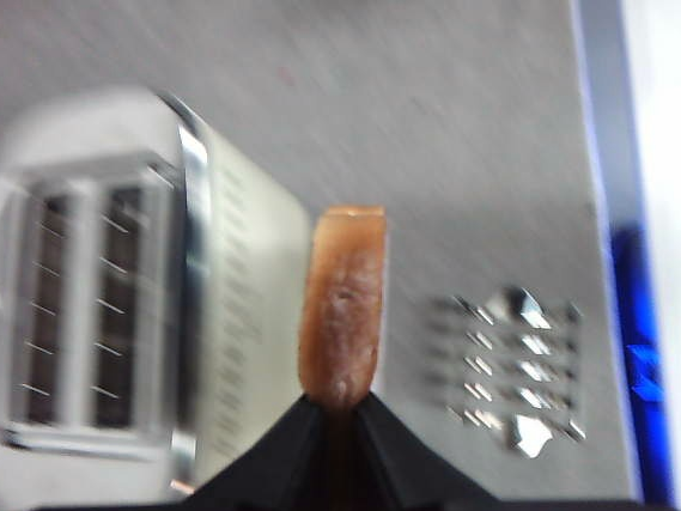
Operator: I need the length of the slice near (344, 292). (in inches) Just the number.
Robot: 1.8
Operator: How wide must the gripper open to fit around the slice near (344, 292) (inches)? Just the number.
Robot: 0.7
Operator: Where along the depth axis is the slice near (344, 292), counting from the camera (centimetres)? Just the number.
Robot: 11.6
